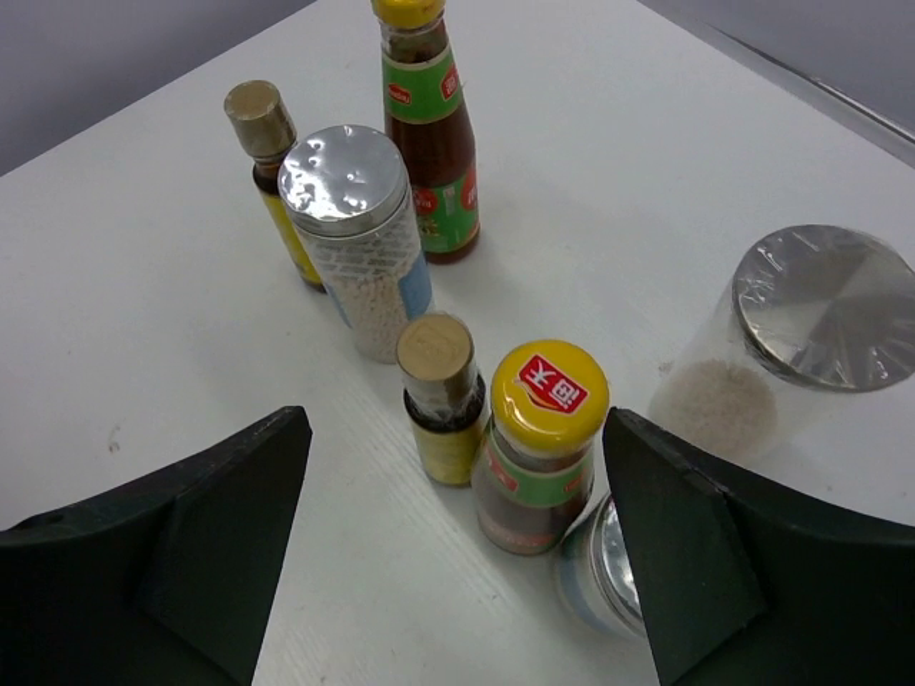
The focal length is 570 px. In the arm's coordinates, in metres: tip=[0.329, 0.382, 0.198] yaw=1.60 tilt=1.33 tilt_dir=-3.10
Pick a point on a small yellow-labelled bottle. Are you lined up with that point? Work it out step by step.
Small yellow-labelled bottle: at (439, 400)
Where the gripper would land if lowered straight down: (474, 533)
Offset right in the image ≈ -0.009 m
Offset up in the image ≈ 0.029 m
Image right, in the arm's axes = (cos(yaw), sin(yaw)) = (cos(1.60), sin(1.60)) = (-0.029, 1.000)
Image up, in the arm's axes = (-sin(yaw), cos(yaw)) = (-1.000, -0.029)
Move = offset right × image right + offset up × image up = -0.009 × (-0.029, 1.000) + 0.029 × (-1.000, -0.029) = (-0.029, -0.010) m
New position = tip + move = (0.329, 0.382) + (-0.029, -0.010) = (0.300, 0.372) m
Length of the move = √((-0.029)² + (-0.010)²) = 0.031 m
Lined up (within 0.02 m)? 0.031 ≥ 0.02, so no
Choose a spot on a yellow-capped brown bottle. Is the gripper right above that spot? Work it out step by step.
Yellow-capped brown bottle: at (541, 446)
Where the gripper would land if lowered straight down: (474, 533)
Offset right in the image ≈ 0.023 m
Offset up in the image ≈ -0.006 m (measured in the arm's xy plane; from this camera angle, the point appears above the landing spot)
Image right, in the arm's axes = (cos(yaw), sin(yaw)) = (cos(1.60), sin(1.60)) = (-0.029, 1.000)
Image up, in the arm's axes = (-sin(yaw), cos(yaw)) = (-1.000, -0.029)
Move = offset right × image right + offset up × image up = 0.023 × (-0.029, 1.000) + (-0.006) × (-1.000, -0.029) = (0.005, 0.023) m
New position = tip + move = (0.329, 0.382) + (0.005, 0.023) = (0.334, 0.405) m
Length of the move = √(0.005² + 0.023²) = 0.024 m
Lined up (within 0.02 m)? 0.024 ≥ 0.02, so no
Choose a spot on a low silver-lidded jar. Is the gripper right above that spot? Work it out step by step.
Low silver-lidded jar: at (608, 572)
Where the gripper would land if lowered straight down: (474, 533)
Offset right in the image ≈ 0.045 m
Offset up in the image ≈ -0.033 m
Image right, in the arm's axes = (cos(yaw), sin(yaw)) = (cos(1.60), sin(1.60)) = (-0.029, 1.000)
Image up, in the arm's axes = (-sin(yaw), cos(yaw)) = (-1.000, -0.029)
Move = offset right × image right + offset up × image up = 0.045 × (-0.029, 1.000) + (-0.033) × (-1.000, -0.029) = (0.032, 0.046) m
New position = tip + move = (0.329, 0.382) + (0.032, 0.046) = (0.361, 0.428) m
Length of the move = √(0.032² + 0.046²) = 0.056 m
Lined up (within 0.02 m)? 0.056 ≥ 0.02, so no
